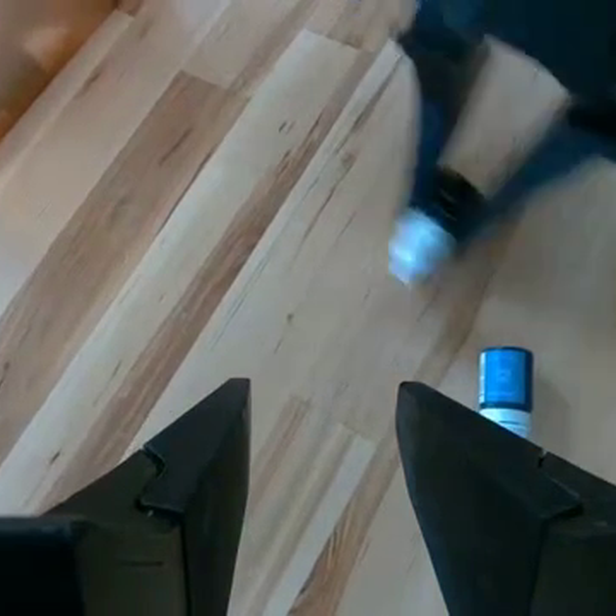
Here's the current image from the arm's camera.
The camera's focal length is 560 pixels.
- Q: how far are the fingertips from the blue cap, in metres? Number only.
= 0.124
